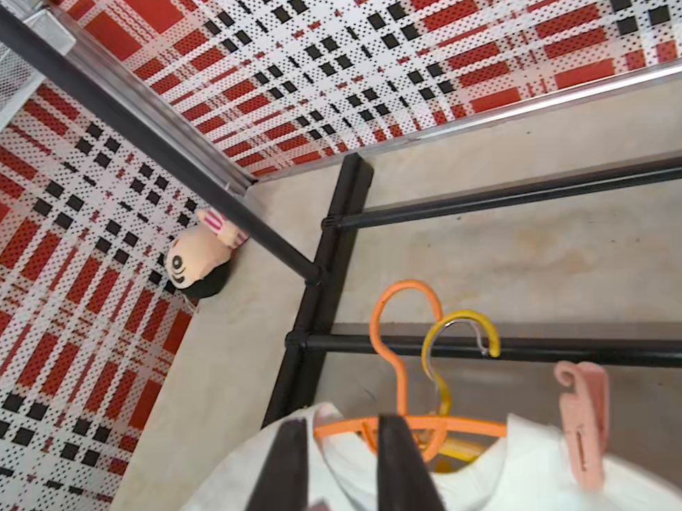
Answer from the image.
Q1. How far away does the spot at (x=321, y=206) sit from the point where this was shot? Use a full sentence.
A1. The distance between the lens and the spot at (x=321, y=206) is 747 mm.

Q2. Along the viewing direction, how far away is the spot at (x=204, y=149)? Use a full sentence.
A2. Looking through the camera, the spot at (x=204, y=149) is about 888 mm away.

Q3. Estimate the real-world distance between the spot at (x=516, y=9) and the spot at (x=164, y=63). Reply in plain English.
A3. Straight-line distance, the spot at (x=516, y=9) to the spot at (x=164, y=63): 537 mm.

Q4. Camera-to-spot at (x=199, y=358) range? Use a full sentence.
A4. From the lens, the spot at (x=199, y=358) is about 743 mm away.

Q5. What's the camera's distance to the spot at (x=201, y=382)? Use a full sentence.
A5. The spot at (x=201, y=382) is at a depth of 716 mm.

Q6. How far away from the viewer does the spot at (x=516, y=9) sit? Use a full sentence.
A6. The spot at (x=516, y=9) is at a depth of 522 mm.

